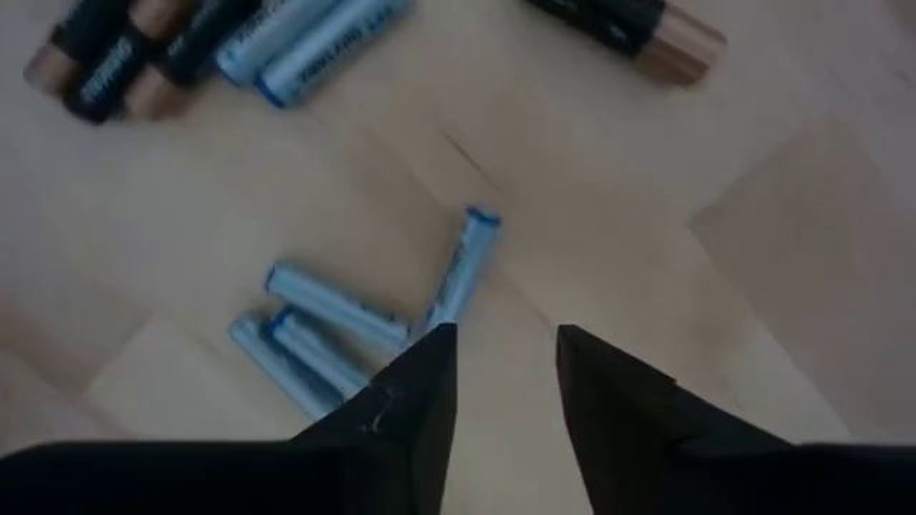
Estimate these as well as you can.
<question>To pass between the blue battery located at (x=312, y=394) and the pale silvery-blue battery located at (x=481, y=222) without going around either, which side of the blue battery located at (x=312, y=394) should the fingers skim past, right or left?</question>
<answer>Right.</answer>
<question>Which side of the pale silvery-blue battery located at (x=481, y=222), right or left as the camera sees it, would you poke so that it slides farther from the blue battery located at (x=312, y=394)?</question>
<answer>Left.</answer>
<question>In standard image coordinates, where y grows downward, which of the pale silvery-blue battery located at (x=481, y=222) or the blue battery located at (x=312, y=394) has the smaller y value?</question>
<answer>The pale silvery-blue battery.</answer>
